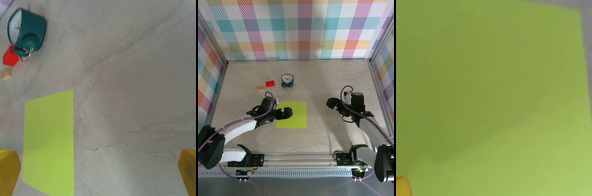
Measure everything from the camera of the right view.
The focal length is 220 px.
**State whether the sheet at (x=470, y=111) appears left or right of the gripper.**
I'd say left.

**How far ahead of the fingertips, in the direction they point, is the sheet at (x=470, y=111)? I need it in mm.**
64 millimetres in the pointing direction.

